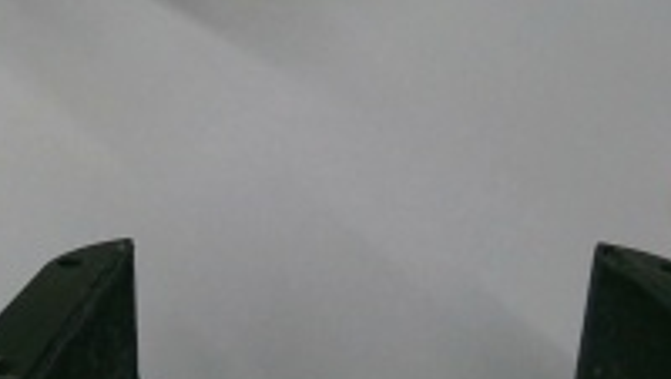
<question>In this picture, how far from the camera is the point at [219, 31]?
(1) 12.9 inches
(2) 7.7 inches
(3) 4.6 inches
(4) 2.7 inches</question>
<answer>(2)</answer>
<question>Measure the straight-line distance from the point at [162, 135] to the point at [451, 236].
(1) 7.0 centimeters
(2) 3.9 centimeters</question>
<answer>(1)</answer>
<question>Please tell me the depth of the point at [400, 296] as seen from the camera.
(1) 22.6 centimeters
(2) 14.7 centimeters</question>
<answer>(2)</answer>
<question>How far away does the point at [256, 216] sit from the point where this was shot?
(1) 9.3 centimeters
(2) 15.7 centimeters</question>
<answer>(2)</answer>
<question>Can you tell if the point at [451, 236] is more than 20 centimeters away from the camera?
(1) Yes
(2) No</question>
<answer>(2)</answer>
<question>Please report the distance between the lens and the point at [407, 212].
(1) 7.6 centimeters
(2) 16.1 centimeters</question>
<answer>(2)</answer>
